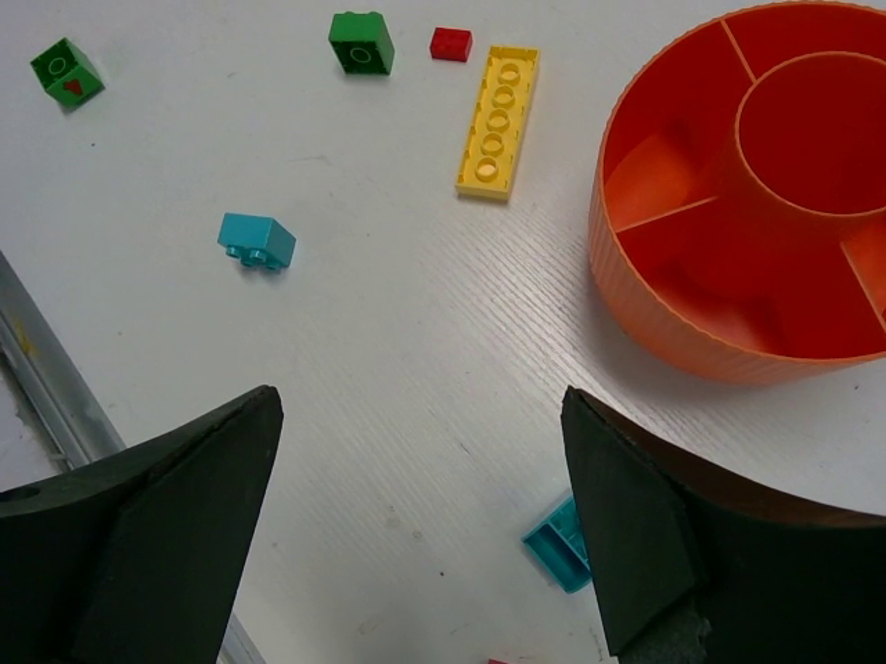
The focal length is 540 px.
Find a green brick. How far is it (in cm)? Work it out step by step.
Location: (362, 42)
Edges: (331, 43), (392, 43)
Span in pixels = 392 − 331 = 61 px
Actual span ≈ 3.8 cm
Depth = focal length × actual span ÷ span in pixels = 540 × 3.8 ÷ 61 = 33.6 cm
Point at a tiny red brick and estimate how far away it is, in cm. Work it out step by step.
Location: (450, 44)
Edges: (431, 42), (471, 46)
Span in pixels = √((471 − 431)² + (46 − 42)²) = 40 px
Actual span ≈ 2.6 cm
Depth = focal length × actual span ÷ span in pixels = 540 × 2.6 ÷ 40 = 35.1 cm
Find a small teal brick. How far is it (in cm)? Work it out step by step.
Location: (256, 241)
Edges: (219, 236), (293, 247)
Span in pixels = √((293 − 219)² + (247 − 236)²) = 75 px
Actual span ≈ 4.2 cm
Depth = focal length × actual span ÷ span in pixels = 540 × 4.2 ÷ 75 = 30.2 cm
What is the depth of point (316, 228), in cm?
33.7
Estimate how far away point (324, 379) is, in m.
0.315
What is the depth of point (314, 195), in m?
0.343
